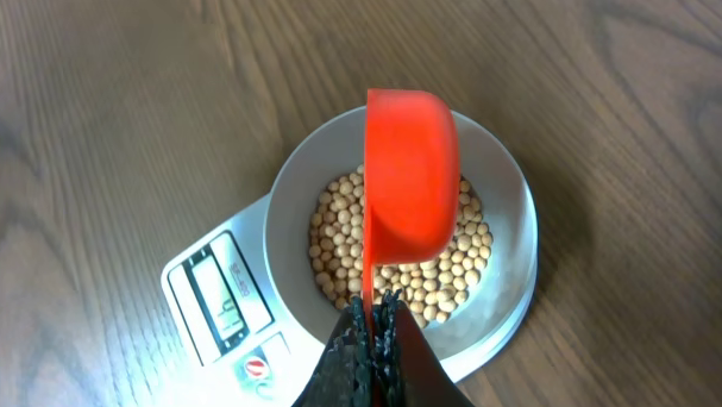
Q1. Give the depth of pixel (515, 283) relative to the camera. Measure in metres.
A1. Its depth is about 0.160 metres.

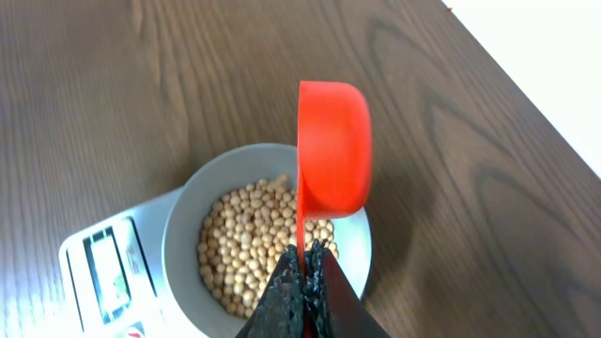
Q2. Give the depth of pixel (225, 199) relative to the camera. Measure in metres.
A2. Its depth is about 0.214 metres.

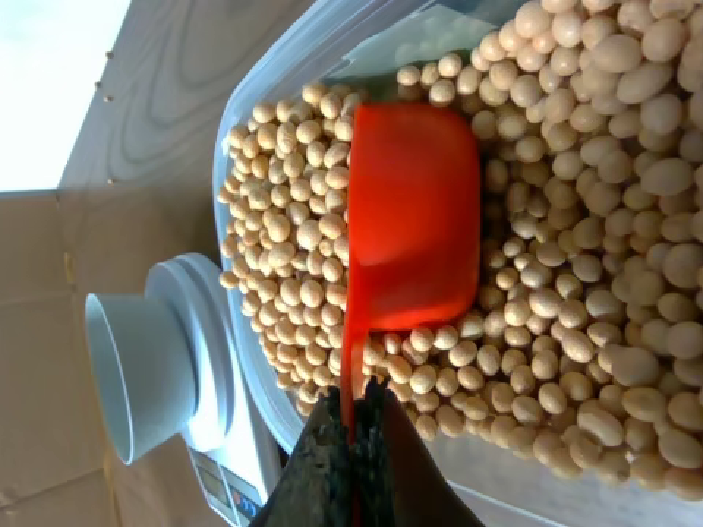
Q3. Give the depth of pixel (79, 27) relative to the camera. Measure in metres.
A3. Its depth is about 0.446 metres.

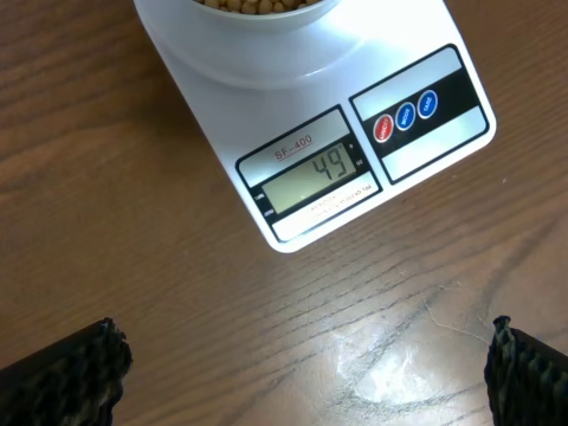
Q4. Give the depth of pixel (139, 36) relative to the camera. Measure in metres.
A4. Its depth is about 0.235 metres.

